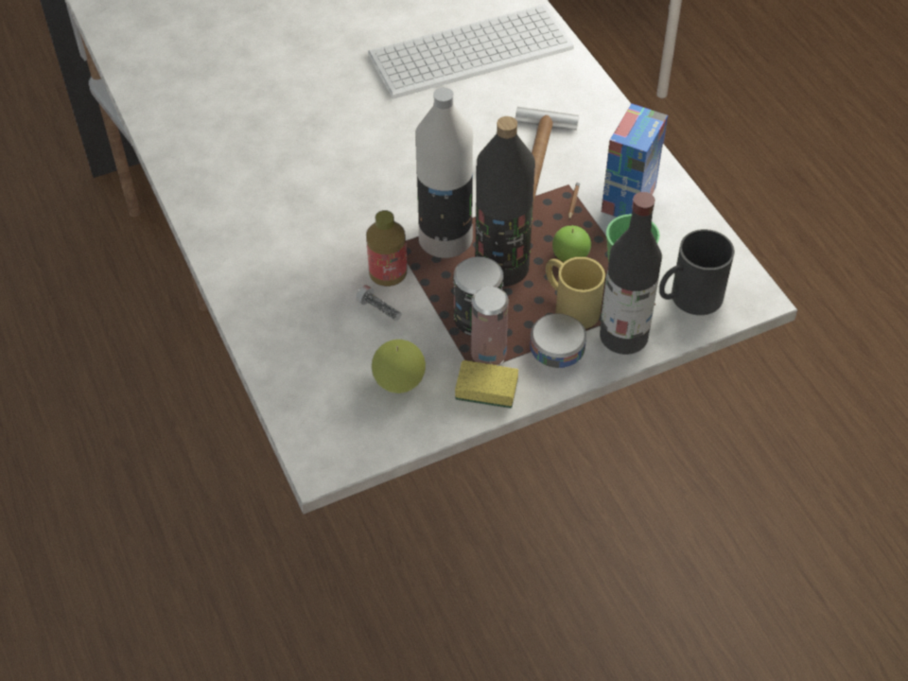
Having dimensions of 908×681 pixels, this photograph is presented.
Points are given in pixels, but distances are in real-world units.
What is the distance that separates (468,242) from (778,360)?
1.268m

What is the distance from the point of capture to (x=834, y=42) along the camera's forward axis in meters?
3.945

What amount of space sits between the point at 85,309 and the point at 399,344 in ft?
5.090

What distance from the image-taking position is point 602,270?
2.088 m

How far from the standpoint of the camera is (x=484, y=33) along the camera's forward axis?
2549 mm

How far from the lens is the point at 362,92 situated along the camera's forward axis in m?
2.476

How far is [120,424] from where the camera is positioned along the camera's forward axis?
3.134m

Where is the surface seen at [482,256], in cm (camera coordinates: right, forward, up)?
(4.5, 215.3, 13.1)

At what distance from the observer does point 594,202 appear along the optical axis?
7.559ft

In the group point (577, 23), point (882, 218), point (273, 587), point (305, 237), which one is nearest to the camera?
point (305, 237)

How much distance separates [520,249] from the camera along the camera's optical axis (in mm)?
2131

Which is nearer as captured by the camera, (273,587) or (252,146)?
(252,146)

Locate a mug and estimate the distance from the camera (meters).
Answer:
(578, 288), 2.160 meters

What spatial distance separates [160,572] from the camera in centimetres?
289.9

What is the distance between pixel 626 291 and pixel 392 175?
1.793ft

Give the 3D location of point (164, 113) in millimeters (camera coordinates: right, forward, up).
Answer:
(-516, 2445, 405)

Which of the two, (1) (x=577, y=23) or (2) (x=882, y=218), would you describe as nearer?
(2) (x=882, y=218)

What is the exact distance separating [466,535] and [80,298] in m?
1.155
